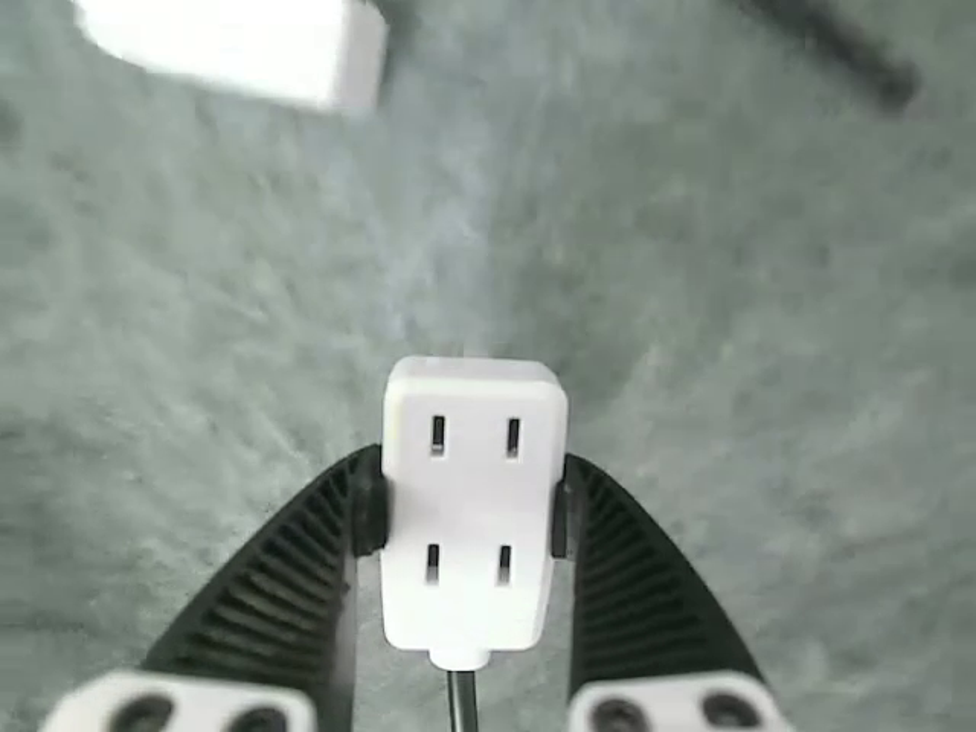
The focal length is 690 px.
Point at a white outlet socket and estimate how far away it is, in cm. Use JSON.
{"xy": [475, 534], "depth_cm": 12.4}
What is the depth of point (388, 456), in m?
0.120
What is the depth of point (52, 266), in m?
0.162
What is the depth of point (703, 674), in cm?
7.9
